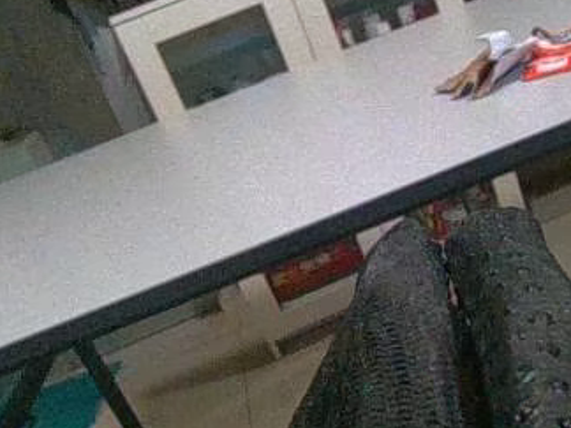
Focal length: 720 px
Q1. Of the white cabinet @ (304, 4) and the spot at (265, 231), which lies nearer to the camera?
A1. the spot at (265, 231)

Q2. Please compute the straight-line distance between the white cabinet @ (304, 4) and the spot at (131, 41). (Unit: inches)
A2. 13.4 in

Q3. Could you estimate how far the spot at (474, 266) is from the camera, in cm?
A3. 8.0 cm

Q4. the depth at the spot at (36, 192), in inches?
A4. 39.3 in

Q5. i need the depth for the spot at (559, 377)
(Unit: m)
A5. 0.060 m

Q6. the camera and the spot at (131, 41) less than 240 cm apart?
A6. yes

